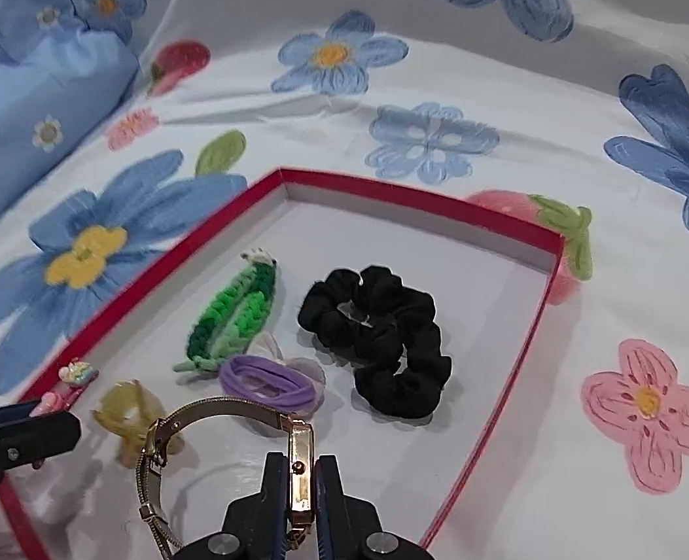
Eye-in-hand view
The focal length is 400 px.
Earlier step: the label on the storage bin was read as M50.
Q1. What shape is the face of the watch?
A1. A narrow rectangle

Q2. Camera distance of the gold wristwatch at (222, 430)?
A2. 171 mm

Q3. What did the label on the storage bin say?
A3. M50

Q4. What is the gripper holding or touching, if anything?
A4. A gold wristwatch

Q5. The black scrunchie at (379, 338) — depth?
A5. 175 mm

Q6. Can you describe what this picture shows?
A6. A gripper is at work over a shallow box of small accessories, which rests on flower-patterned fabric.

